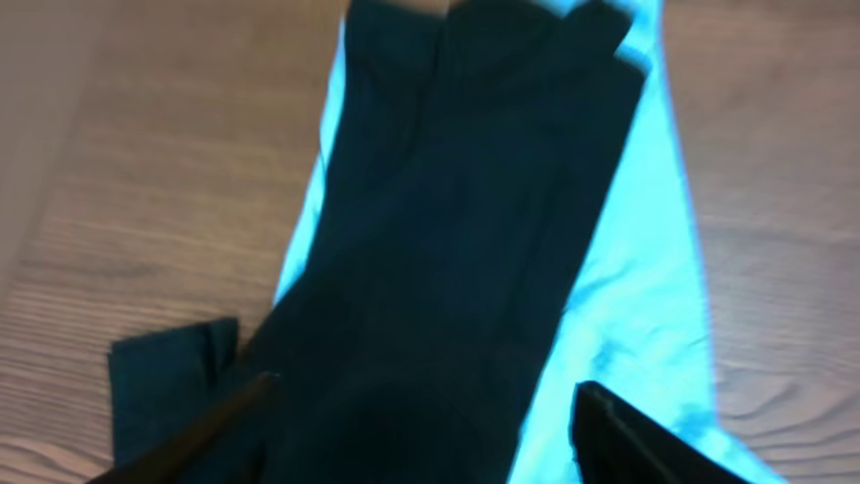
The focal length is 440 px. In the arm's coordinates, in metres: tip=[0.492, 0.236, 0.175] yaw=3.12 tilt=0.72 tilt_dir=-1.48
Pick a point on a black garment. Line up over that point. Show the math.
Black garment: pixel (401, 340)
Where the gripper would land: (455, 373)
Offset right in the picture ≈ -0.031 m
Offset up in the picture ≈ 0.017 m
Picture right, in the arm's axes = (cos(yaw), sin(yaw)) = (cos(3.12), sin(3.12)) = (-1.000, 0.022)
Picture up, in the arm's axes = (-sin(yaw), cos(yaw)) = (-0.022, -1.000)
Move = offset right × picture right + offset up × picture up = -0.031 × (-1.000, 0.022) + 0.017 × (-0.022, -1.000) = (0.031, -0.018) m
Goal = tip + move = (0.492, 0.236) + (0.031, -0.018) = (0.523, 0.218) m
Distance to move = √(0.031² + (-0.018)²) = 0.036 m
Lined up to begin with (within 0.02 m)? 0.036 ≥ 0.02, so no
